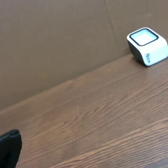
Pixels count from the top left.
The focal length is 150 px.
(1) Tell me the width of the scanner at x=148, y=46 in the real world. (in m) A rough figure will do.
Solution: 0.11 metres
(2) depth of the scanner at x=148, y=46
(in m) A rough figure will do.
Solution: 0.47 metres
